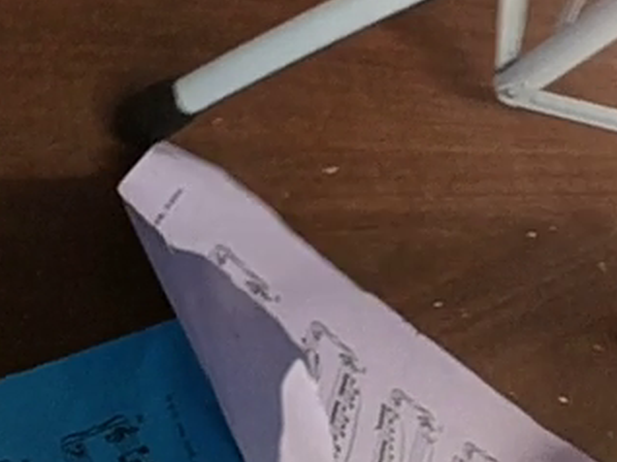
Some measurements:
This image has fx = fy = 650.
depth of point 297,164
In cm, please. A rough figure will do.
27 cm
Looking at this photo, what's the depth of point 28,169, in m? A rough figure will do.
0.21 m
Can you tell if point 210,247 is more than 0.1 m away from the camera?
yes
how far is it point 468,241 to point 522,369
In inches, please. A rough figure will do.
3 in
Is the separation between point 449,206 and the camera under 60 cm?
yes
